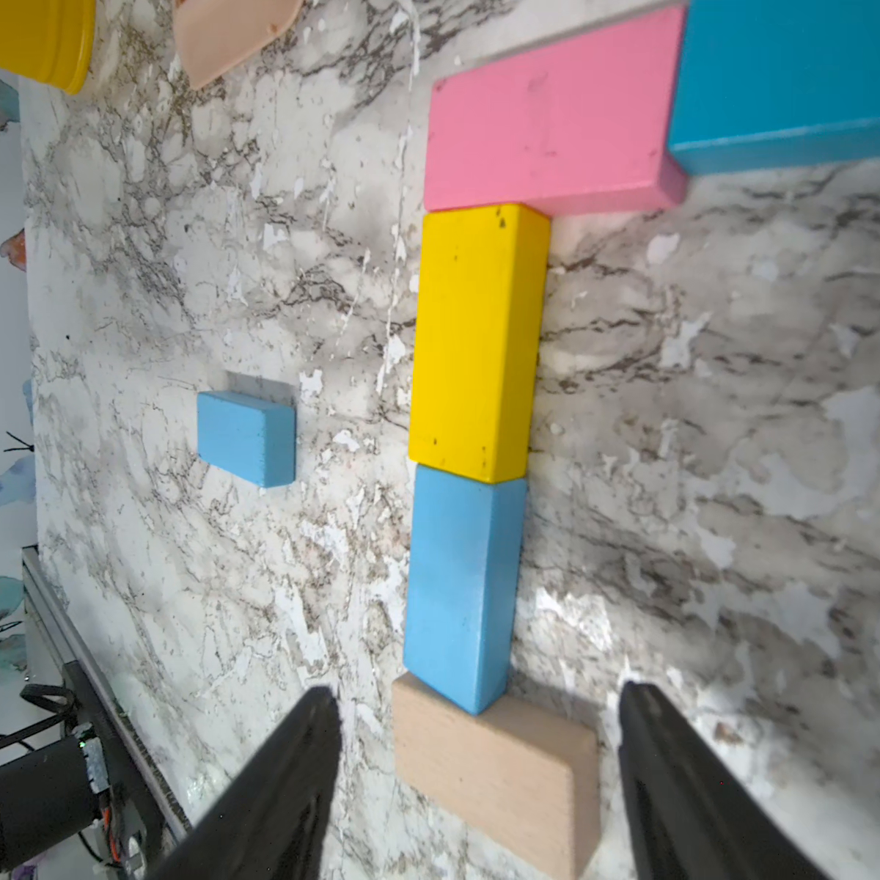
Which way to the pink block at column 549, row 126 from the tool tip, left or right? Right.
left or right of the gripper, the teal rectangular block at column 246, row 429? Left.
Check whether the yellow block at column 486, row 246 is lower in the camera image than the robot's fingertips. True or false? False.
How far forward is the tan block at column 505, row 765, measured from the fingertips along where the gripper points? Roughly 1.3 centimetres.
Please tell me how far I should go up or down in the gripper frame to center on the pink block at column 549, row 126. Up 9.6 centimetres.
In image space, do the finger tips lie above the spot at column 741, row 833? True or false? True.
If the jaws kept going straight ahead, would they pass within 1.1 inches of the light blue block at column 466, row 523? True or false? True.
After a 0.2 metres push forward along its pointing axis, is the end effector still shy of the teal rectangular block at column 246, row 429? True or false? False.
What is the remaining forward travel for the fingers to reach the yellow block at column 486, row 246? Roughly 5.8 centimetres.
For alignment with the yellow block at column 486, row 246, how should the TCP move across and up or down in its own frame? Right 0.3 centimetres and up 7.4 centimetres.
